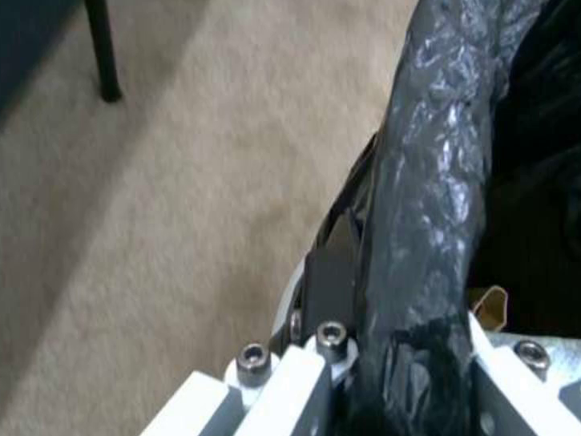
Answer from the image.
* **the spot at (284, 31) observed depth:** 76.3 cm
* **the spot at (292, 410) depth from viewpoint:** 7.3 cm
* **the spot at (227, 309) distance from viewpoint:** 52.2 cm
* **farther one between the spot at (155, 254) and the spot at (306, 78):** The spot at (306, 78)
